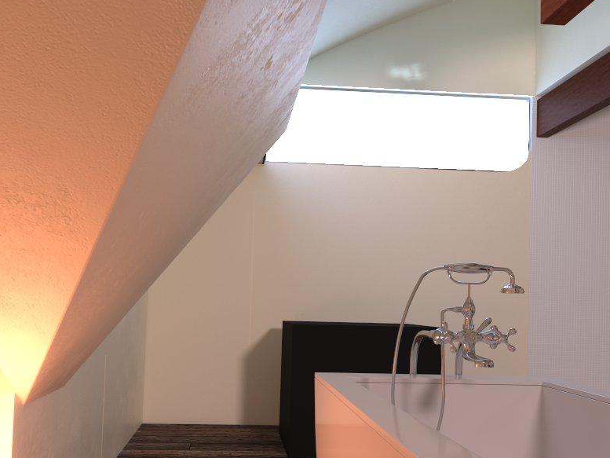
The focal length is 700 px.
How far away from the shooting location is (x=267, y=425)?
16.2 ft

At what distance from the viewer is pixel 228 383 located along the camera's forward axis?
4.95 meters

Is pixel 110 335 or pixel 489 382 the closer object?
pixel 489 382

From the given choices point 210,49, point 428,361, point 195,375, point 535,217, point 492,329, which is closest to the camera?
point 210,49

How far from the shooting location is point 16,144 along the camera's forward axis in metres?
1.12

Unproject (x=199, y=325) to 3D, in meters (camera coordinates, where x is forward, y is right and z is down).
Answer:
(4.97, -0.77, 0.70)

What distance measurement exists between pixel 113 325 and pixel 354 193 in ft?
9.80

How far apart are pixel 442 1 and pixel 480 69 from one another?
59 centimetres

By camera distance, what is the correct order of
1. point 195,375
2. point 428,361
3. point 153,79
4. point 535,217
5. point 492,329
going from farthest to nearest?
point 535,217, point 195,375, point 428,361, point 492,329, point 153,79

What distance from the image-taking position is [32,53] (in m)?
0.98

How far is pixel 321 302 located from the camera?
200 inches

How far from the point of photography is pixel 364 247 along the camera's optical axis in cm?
516

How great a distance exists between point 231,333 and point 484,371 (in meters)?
1.91

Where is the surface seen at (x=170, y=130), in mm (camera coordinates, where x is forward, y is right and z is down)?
(1220, -234, -171)

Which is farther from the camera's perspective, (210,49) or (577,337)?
(577,337)

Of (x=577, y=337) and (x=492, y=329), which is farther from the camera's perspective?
(x=577, y=337)

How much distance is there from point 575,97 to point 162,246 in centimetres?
367

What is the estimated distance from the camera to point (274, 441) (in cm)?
435

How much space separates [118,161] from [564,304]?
474 cm

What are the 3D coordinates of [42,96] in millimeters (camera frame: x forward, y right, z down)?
(1038, -390, -196)

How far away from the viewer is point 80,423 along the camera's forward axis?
9.27 feet

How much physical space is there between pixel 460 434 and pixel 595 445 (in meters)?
0.41

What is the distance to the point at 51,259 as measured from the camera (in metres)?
1.39
